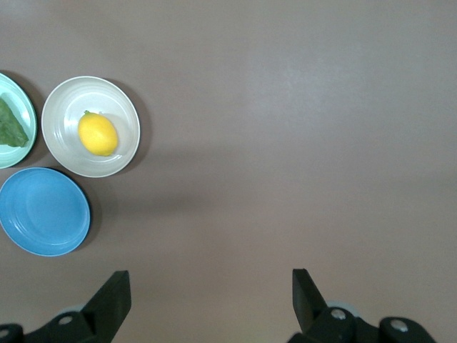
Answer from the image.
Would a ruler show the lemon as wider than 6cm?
yes
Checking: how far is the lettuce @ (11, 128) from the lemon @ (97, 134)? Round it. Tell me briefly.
About 20cm.
